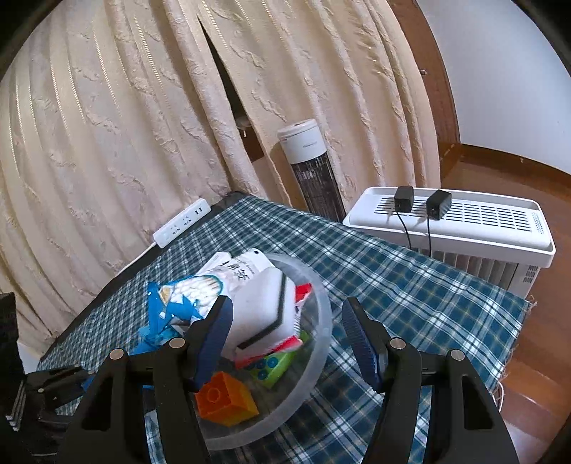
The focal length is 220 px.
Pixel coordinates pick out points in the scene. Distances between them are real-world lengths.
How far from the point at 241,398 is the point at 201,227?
0.465m

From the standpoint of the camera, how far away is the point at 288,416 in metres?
0.108

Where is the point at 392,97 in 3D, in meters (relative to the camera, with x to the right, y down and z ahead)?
(0.443, -0.597, 0.688)

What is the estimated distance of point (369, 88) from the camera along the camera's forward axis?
0.666m

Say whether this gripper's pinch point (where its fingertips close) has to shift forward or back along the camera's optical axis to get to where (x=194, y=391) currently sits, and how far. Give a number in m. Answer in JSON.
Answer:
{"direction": "back", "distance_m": 0.070}

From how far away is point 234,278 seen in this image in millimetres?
186

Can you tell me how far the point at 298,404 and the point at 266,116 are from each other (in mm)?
694

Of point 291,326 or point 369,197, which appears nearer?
point 291,326

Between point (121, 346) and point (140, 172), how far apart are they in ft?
1.452

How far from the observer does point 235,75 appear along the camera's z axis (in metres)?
0.481

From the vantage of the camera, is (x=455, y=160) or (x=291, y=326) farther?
(x=455, y=160)

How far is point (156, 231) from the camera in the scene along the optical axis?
0.567 m

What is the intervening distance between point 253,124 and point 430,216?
0.504 m

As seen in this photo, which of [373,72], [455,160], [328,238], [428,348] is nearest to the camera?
[428,348]

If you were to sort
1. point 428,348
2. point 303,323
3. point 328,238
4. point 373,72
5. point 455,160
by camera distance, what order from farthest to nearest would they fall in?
point 455,160 → point 373,72 → point 328,238 → point 303,323 → point 428,348

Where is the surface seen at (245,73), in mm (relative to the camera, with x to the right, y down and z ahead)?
(-122, -505, 510)

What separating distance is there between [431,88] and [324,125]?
1483mm

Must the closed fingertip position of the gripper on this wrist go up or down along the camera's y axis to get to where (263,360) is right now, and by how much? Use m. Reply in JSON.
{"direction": "down", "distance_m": 0.065}

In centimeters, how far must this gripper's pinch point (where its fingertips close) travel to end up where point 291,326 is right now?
2.4

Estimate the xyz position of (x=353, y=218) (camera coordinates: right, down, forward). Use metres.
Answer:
(0.172, -0.058, 0.540)

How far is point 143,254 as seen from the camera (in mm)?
558

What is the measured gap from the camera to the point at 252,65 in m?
0.508

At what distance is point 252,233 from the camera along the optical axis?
0.388 meters

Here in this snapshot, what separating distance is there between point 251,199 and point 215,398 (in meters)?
0.471

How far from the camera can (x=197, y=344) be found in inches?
2.91

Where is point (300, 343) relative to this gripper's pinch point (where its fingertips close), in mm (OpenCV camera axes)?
(9, 36, 15)

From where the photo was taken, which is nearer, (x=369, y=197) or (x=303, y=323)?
(x=303, y=323)
